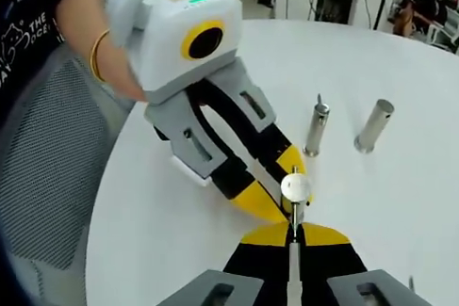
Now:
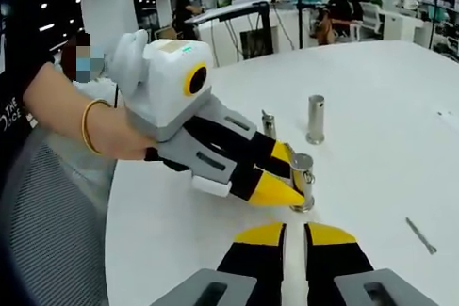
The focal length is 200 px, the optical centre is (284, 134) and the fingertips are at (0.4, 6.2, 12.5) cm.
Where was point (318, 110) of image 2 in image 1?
[382, 120]
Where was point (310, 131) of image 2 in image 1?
[362, 135]
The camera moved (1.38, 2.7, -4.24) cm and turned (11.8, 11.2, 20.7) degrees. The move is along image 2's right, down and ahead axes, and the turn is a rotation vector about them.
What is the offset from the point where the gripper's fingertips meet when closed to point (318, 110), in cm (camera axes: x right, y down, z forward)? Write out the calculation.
In image 1: (382, 120)
Lens distortion: too large to triangulate
Estimated depth ~ 23.8 cm
Right of the camera = (x - centre x) * depth / focal length = (318 - 284) * 23.8 / 200 = 4.0 cm
Down from the camera = (y - centre y) * depth / focal length = (110 - 134) * 23.8 / 200 = -2.9 cm
From the fingertips = (right, down, depth) - fingertips = (4.0, -2.9, 23.8) - (0.4, 6.2, 12.5) = (3.6, -9.1, 11.3) cm
Would closing now pinch that exact spot? no
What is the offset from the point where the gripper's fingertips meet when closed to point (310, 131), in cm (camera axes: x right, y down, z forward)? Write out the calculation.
In image 1: (362, 135)
Lens distortion: small
Corrected for the turn = (362, 135) rotated by (-11.8, -11.2, -20.7) degrees = (324, 155)
Disparity in y = 155 - 131 = 24 px
Pixels from centre = 155 - 134 = 21 px
Depth = (focal length * move down - pixels from centre * move ahead) / disparity = (200 * 2.7 - 21 * (-4.24)) / 24 = (540 - (-89.04)) / 24 = 629.04 / 24 = 26.2 cm
Right of the camera = (x - centre x) * depth / focal length = (310 - 284) * 26.2 / 200 = 3.4 cm
Down from the camera = (y - centre y) * depth / focal length = (131 - 134) * 26.2 / 200 = -0.4 cm
From the fingertips = (right, down, depth) - fingertips = (3.4, -0.4, 26.2) - (0.4, 6.2, 12.5) = (3.0, -6.6, 13.7) cm
Would closing now pinch that exact spot? no
